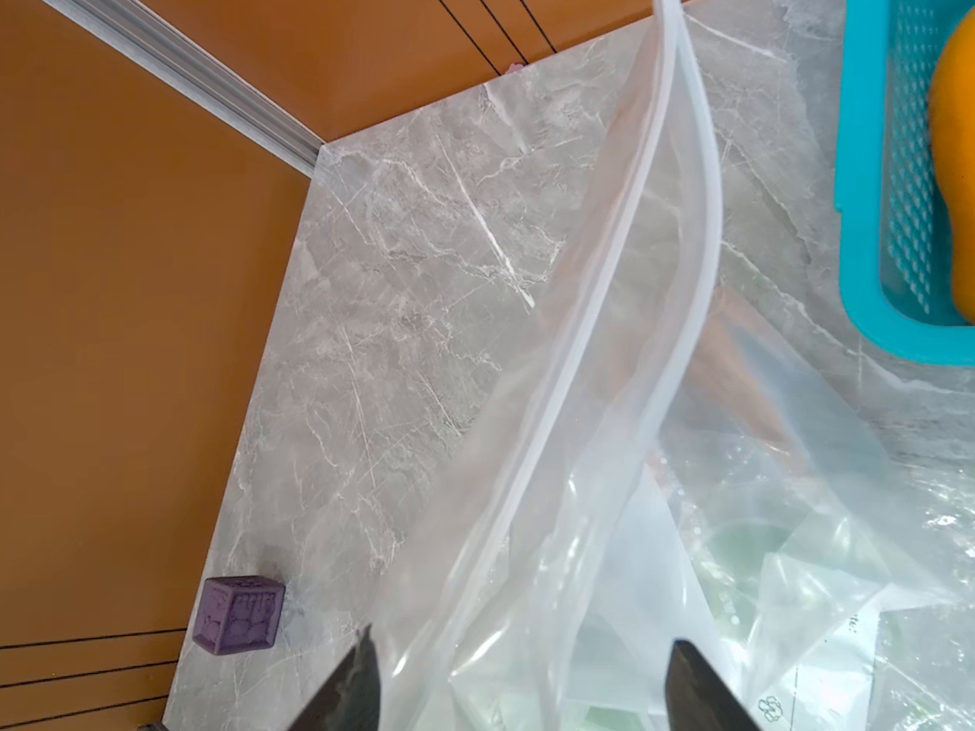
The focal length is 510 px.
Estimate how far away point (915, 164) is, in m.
0.251
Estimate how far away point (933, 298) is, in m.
0.263
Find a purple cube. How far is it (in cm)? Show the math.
Position in the image: (241, 614)
Opposite edges: (196, 607), (279, 624)
Size in pixels = √((279 − 196)² + (624 − 607)²) = 85 px
Physical size ≈ 7.8 cm
Distance from the camera = focal length × physical size / size in pixels = 510 × 7.8 / 85 = 46.8 cm
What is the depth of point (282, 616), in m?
0.512
